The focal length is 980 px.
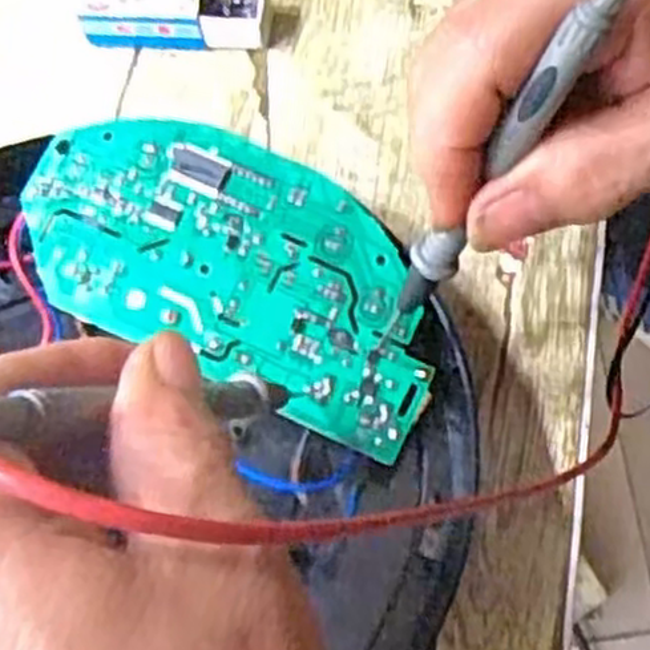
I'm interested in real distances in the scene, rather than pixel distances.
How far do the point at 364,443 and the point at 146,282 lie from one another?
0.282 feet

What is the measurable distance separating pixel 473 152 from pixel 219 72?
0.605 feet

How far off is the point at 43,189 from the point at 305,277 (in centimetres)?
9.1

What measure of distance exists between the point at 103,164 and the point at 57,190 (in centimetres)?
1.7

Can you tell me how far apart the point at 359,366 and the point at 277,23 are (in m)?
0.163

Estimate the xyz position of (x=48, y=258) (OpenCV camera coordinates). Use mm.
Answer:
(-89, -22, 323)

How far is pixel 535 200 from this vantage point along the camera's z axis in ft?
0.786

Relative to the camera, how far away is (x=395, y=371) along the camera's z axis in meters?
0.305

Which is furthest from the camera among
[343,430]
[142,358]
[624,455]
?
[624,455]

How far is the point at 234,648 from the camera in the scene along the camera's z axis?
0.150 metres

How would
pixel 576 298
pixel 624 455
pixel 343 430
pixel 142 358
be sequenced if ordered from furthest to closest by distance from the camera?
pixel 624 455 > pixel 576 298 > pixel 343 430 > pixel 142 358

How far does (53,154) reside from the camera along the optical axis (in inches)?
12.87

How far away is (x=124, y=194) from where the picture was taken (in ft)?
1.058

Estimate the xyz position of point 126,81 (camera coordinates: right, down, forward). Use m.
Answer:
(-0.080, -0.098, 0.395)

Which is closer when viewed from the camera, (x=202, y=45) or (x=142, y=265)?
(x=142, y=265)

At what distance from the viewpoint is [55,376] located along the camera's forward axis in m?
0.201

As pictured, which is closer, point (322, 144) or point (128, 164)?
point (128, 164)

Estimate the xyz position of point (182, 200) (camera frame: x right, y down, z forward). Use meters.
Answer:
(-0.046, -0.041, 0.320)

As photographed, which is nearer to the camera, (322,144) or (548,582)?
(548,582)

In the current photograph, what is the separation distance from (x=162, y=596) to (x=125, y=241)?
185 mm

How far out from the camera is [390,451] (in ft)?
0.994

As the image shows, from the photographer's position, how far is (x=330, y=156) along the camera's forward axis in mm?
367

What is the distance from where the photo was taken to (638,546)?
0.753m
